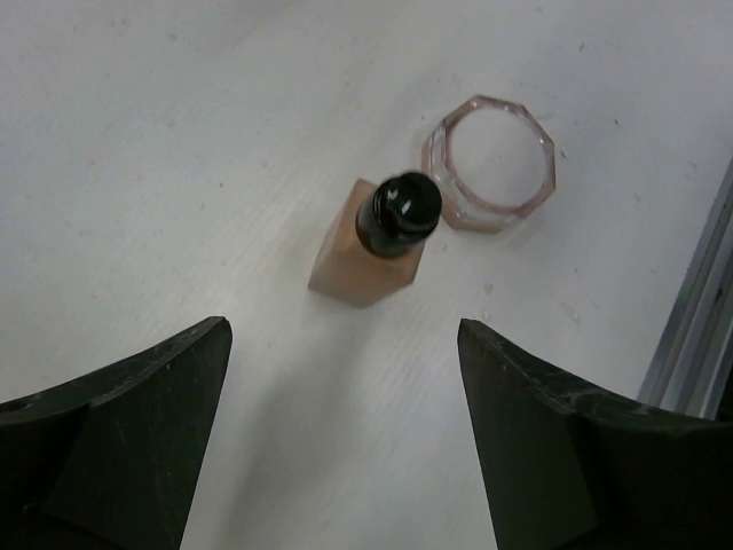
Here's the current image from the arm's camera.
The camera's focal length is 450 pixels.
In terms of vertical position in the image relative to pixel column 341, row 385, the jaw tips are further up.
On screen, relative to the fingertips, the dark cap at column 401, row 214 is higher.
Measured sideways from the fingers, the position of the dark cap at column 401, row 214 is 2 centimeters to the right.
